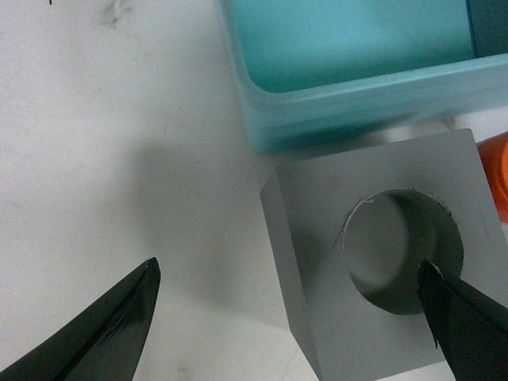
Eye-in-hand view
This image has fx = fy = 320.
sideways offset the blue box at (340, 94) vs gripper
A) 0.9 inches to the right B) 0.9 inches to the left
A

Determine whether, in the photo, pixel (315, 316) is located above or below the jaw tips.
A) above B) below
B

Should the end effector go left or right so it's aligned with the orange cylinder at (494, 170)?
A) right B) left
A

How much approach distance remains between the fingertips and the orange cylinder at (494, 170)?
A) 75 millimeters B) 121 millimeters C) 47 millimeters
C

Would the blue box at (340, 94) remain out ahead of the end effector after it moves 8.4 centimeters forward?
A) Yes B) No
B

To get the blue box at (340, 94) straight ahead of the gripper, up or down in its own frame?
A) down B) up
B

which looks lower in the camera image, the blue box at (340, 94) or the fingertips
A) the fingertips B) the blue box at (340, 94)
A

